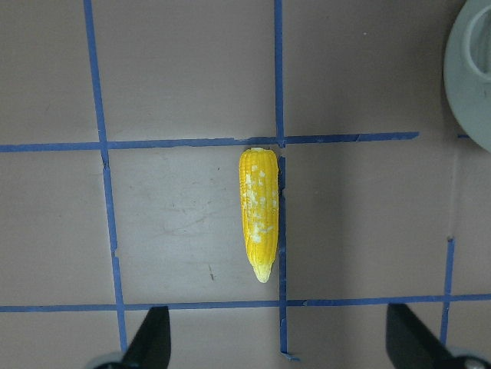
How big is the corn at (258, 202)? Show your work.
True size ≈ 16.8 cm
Opposite edges: (258, 148), (258, 280)
Apparent size = 280 - 148 = 132 px
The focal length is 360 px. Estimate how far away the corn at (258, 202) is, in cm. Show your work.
Depth = focal length × true size / apparent size = 360 × 16.8 / 132 = 45.8 cm
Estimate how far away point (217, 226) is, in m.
0.498
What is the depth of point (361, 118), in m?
0.467
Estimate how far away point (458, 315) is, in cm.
52.3
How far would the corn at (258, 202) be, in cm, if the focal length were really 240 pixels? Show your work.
Depth = focal length × true size / apparent size = 240 × 16.8 / 132 = 30.5 cm
